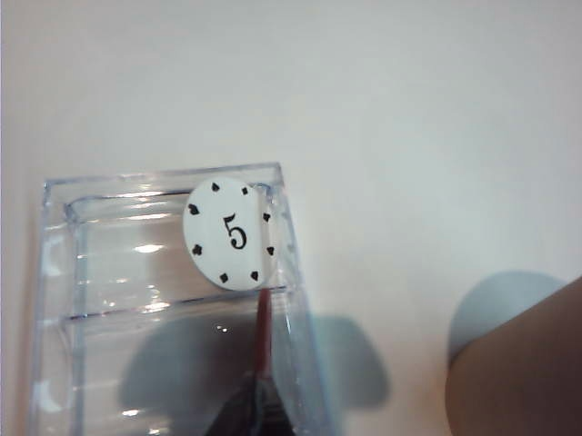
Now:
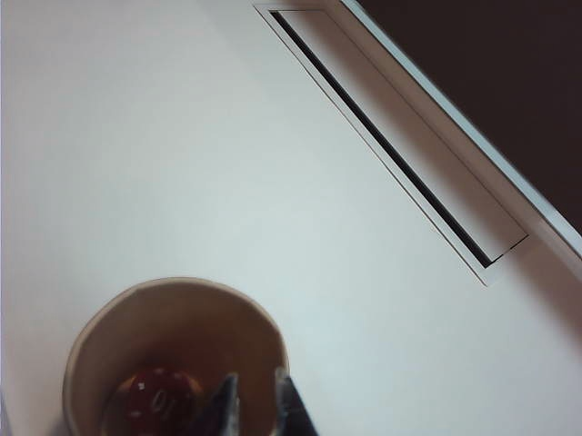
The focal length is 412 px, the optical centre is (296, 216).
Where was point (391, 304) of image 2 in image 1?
out of view
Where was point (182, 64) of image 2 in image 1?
out of view
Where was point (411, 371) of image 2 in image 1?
out of view
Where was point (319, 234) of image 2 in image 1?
out of view
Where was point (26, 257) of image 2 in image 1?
[327, 130]
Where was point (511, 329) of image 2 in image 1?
out of view
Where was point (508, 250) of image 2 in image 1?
out of view
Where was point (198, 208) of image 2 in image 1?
[533, 109]
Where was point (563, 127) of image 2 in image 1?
out of view
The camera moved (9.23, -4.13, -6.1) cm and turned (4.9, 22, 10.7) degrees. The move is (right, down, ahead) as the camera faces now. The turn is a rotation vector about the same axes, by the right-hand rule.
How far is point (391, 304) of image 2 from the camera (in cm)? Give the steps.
Match in image 1: out of view, so can't triangulate
Estimated depth ~ 31.3 cm
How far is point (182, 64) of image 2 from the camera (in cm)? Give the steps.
Match in image 1: out of view, so can't triangulate
Estimated depth ~ 38.0 cm
